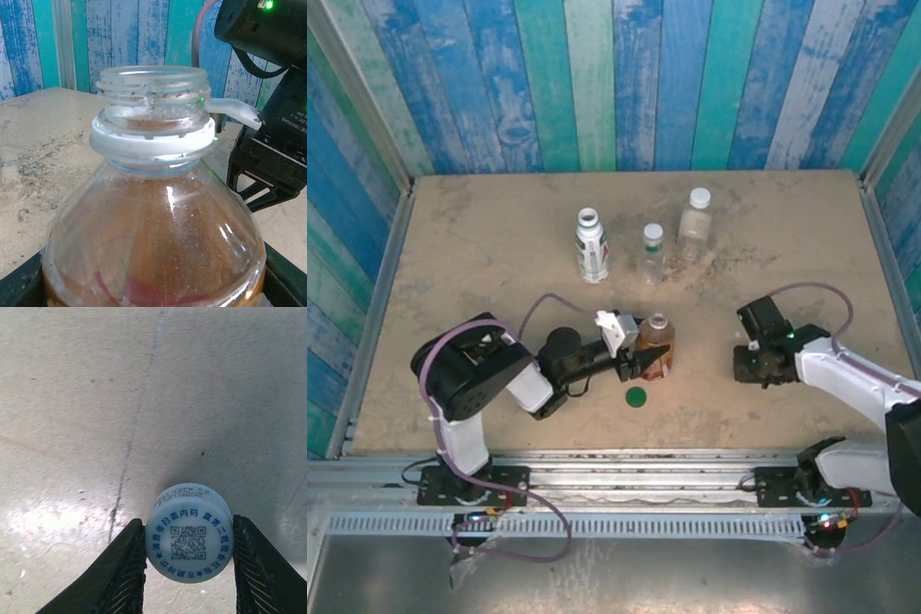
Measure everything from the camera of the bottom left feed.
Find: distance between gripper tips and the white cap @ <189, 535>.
0.7 cm

